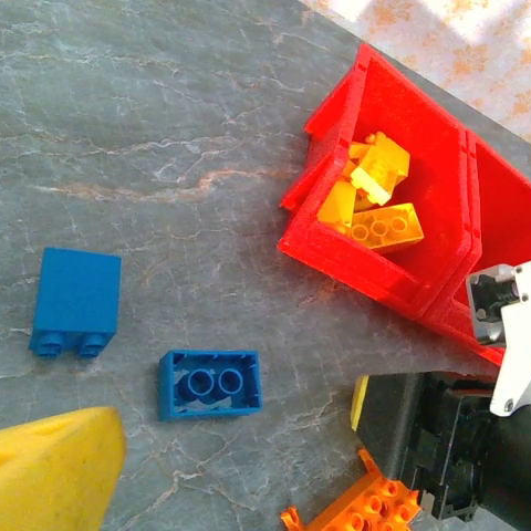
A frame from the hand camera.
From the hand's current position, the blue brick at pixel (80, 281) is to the left.
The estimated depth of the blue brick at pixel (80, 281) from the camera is 7.6 in.
